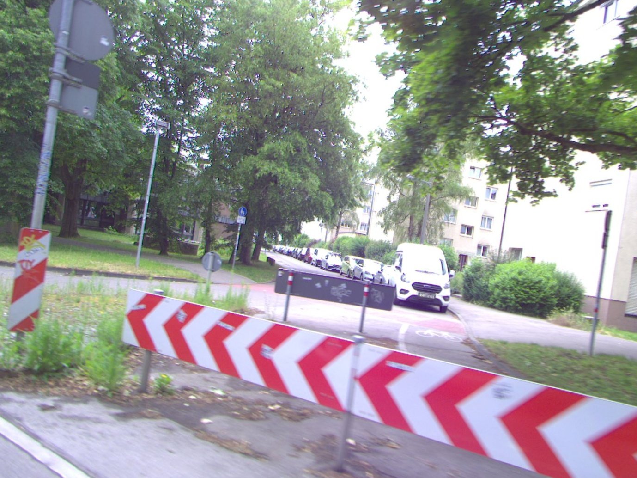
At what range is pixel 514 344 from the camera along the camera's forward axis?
382 inches

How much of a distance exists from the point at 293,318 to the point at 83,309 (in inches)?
167

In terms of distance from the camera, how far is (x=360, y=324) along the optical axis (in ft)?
34.8

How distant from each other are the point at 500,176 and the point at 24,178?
52.6 ft

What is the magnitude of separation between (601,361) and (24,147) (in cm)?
1913

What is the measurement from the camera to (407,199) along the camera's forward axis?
125 ft

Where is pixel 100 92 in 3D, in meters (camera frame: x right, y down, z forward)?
(-2.26, -1.47, 5.05)

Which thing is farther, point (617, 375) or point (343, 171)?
point (343, 171)

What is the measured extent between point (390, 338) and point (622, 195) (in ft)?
50.8

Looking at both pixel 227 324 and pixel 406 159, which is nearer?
pixel 227 324

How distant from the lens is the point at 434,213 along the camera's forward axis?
45102 millimetres

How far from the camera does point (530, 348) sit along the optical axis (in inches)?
345

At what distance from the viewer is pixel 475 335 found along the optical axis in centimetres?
1104

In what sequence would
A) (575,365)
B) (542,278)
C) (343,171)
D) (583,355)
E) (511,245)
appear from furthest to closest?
(511,245)
(343,171)
(542,278)
(583,355)
(575,365)

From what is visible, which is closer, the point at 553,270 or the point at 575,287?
the point at 575,287

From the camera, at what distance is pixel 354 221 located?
258 ft

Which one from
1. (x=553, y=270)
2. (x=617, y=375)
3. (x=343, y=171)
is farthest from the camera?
(x=343, y=171)

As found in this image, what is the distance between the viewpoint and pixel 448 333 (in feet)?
35.8

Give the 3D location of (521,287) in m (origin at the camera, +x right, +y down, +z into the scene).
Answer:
(8.20, 1.88, 17.66)

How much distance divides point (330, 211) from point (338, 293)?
478 inches

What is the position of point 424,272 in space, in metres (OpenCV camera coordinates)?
(3.79, 1.17, 15.98)

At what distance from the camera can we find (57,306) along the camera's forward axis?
7.13m

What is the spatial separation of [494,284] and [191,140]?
15932 millimetres
